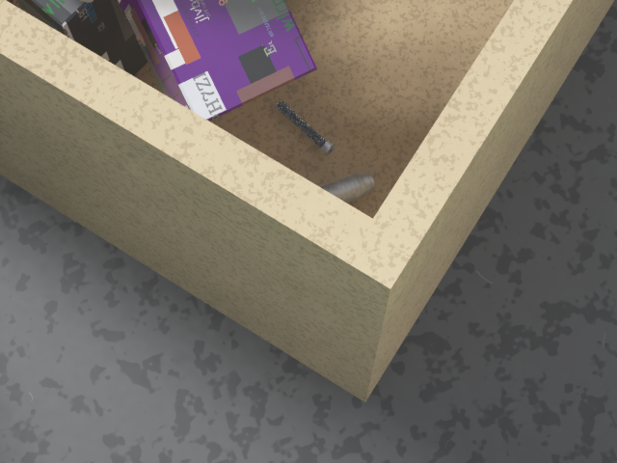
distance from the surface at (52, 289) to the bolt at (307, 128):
4.5 inches
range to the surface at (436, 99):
18.6 inches
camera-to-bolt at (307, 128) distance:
18.3 inches
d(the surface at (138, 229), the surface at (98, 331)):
2.6 inches
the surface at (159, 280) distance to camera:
17.9 inches
